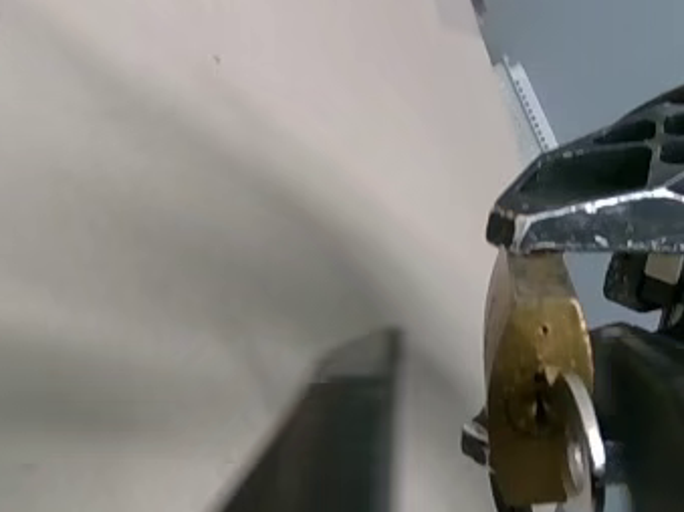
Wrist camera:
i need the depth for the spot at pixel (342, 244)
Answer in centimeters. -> 33.1 cm or so.
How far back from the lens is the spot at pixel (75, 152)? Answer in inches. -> Around 8.2 in.
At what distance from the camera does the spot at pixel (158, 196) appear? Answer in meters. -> Roughly 0.232 m.
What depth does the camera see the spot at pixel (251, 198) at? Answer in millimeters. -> Around 277 mm.
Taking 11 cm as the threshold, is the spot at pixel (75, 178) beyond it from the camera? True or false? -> true
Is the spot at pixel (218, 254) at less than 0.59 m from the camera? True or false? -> true
